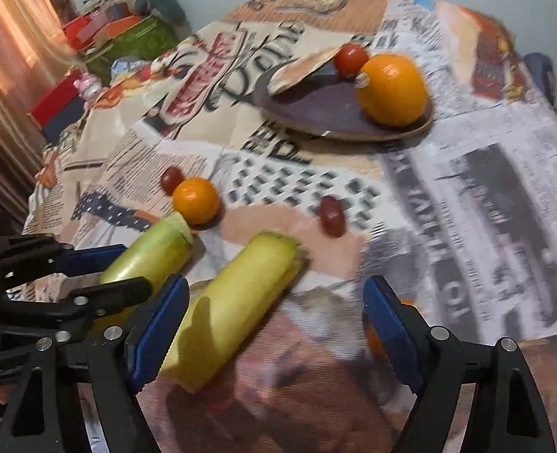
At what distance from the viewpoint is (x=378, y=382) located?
0.125 metres

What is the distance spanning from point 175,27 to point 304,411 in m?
1.805

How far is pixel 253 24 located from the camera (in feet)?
1.351

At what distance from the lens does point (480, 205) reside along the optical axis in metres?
0.168

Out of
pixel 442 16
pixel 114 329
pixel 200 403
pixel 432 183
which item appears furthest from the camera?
pixel 442 16

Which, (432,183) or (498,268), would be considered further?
(432,183)

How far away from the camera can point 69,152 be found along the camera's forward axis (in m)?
0.502

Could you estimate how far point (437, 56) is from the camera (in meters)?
0.275

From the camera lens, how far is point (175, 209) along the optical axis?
0.191 m

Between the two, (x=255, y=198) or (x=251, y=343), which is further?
(x=255, y=198)

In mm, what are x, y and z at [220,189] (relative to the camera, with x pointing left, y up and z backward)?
(49, 31, -220)

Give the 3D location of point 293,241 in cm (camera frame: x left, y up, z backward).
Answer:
(-0.9, -0.9, -15.5)

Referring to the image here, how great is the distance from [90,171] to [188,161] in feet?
0.674

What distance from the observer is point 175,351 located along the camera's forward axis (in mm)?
118

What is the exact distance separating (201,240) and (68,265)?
0.103 m

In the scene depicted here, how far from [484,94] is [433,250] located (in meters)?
0.241

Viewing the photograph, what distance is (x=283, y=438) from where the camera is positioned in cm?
10.4

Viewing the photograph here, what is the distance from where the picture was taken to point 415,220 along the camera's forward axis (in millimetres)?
173

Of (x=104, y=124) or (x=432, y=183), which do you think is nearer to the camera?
(x=432, y=183)

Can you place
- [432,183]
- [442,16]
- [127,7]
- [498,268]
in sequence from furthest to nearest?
[127,7] → [442,16] → [432,183] → [498,268]

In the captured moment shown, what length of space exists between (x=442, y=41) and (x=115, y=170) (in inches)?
19.66

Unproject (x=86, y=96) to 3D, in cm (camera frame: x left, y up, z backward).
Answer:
(69.3, 45.7, -68.3)

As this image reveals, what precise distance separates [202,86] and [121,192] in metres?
0.202
